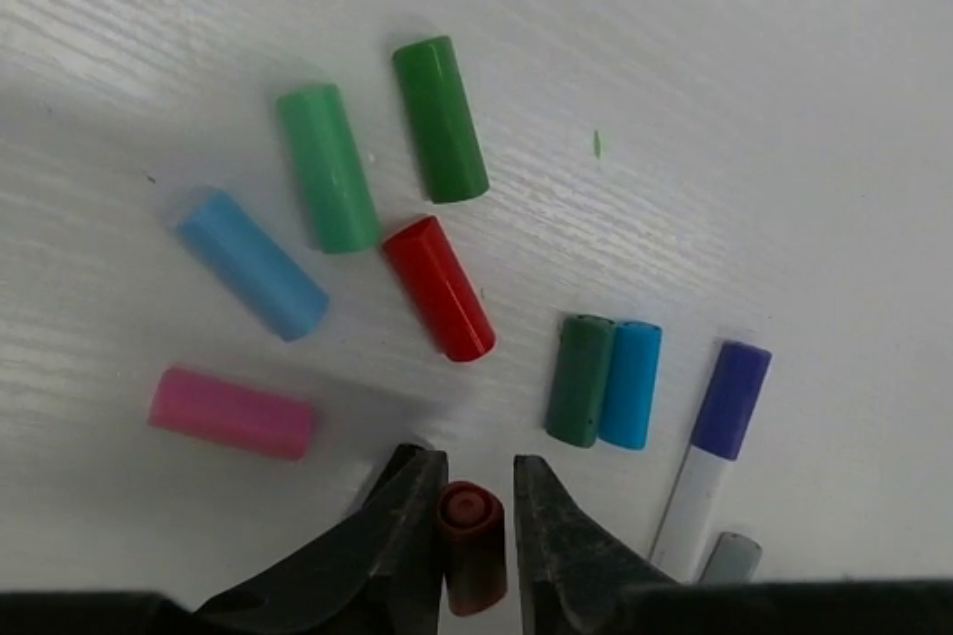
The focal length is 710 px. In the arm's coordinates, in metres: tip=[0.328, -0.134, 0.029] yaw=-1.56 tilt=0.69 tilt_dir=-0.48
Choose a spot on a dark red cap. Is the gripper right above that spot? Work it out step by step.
Dark red cap: pixel (471, 552)
Spot straight below the gripper: (453, 437)
Gap right in the image ≈ -0.008 m, ignoring height (the point only appears right of the landing spot because of the viewpoint)
Gap up in the image ≈ -0.011 m
Image right, in the arm's axes = (cos(yaw), sin(yaw)) = (cos(-1.56), sin(-1.56)) = (0.011, -1.000)
Image up, in the arm's axes = (-sin(yaw), cos(yaw)) = (1.000, 0.011)
Move = gap right × image right + gap up × image up = -0.008 × (0.011, -1.000) + (-0.011) × (1.000, 0.011) = (-0.011, 0.008) m
Goal = tip + move = (0.328, -0.134) + (-0.011, 0.008) = (0.317, -0.126) m
Distance to move = √((-0.011)² + 0.008²) = 0.014 m
Lined up (within 0.02 m)? 0.014 < 0.02, so yes
